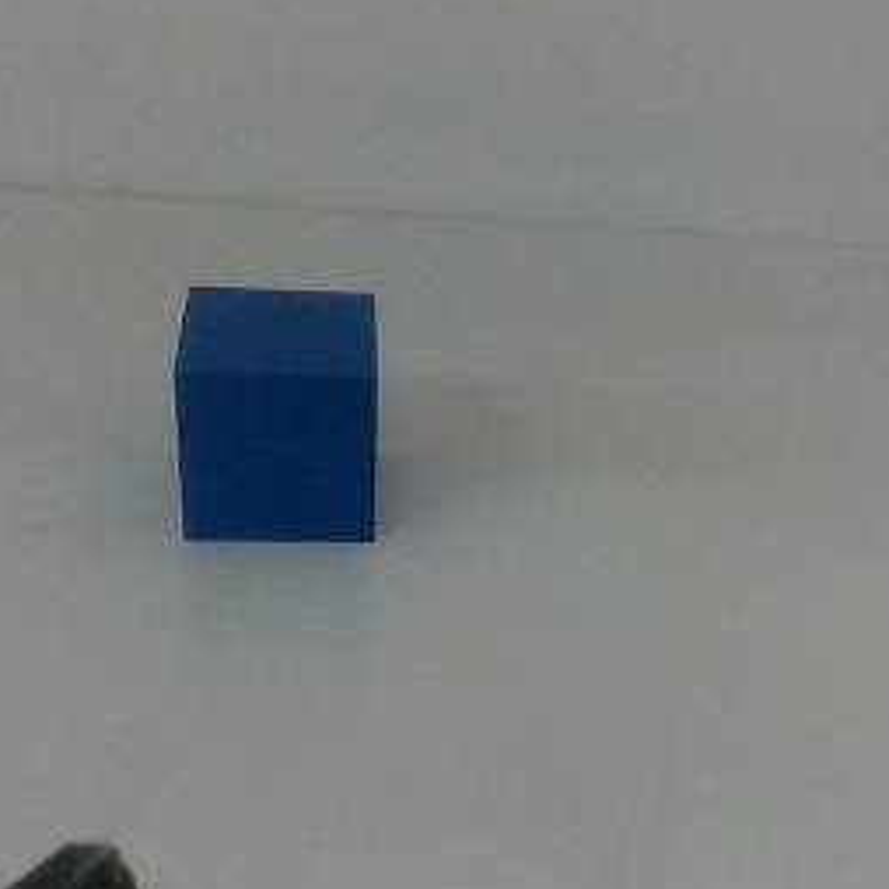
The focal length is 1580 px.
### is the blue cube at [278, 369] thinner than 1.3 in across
no

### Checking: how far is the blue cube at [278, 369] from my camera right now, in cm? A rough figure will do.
41 cm

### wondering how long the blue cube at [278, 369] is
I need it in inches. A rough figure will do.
3 in

